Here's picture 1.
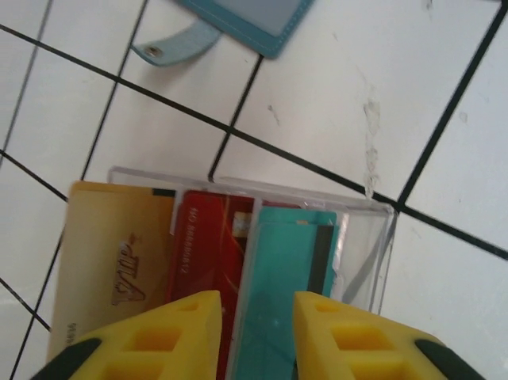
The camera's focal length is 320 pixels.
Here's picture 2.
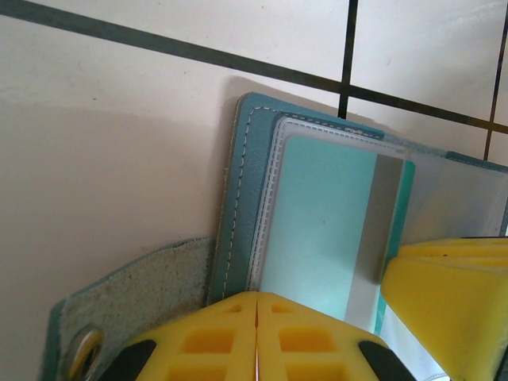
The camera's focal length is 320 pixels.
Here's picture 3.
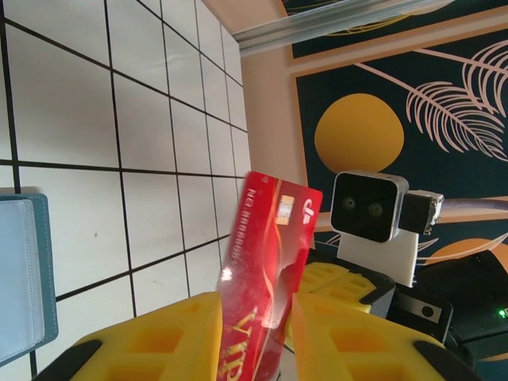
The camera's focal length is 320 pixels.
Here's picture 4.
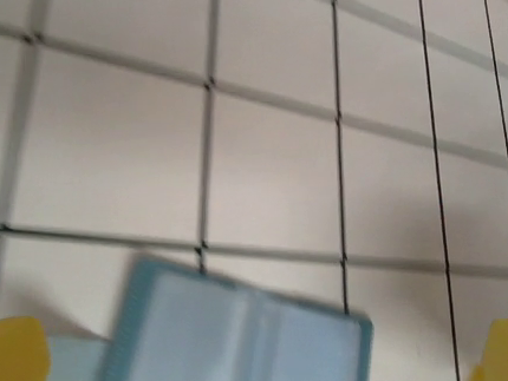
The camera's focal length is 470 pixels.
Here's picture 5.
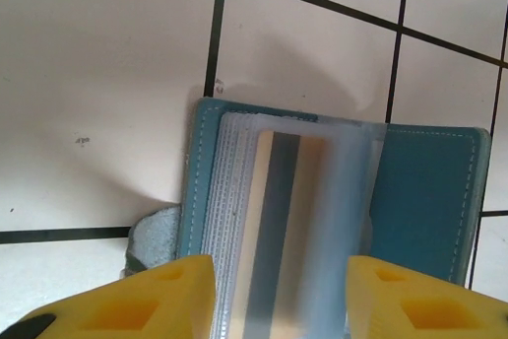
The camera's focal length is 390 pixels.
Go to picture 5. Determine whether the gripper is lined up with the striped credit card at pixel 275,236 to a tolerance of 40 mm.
Yes
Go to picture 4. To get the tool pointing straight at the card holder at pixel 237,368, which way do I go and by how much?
About 13 mm left and 128 mm down.
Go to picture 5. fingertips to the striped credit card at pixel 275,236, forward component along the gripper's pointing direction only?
31 mm or so.
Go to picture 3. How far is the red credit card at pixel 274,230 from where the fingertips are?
28 mm from the fingertips.
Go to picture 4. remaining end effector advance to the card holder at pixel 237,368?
102 mm or so.
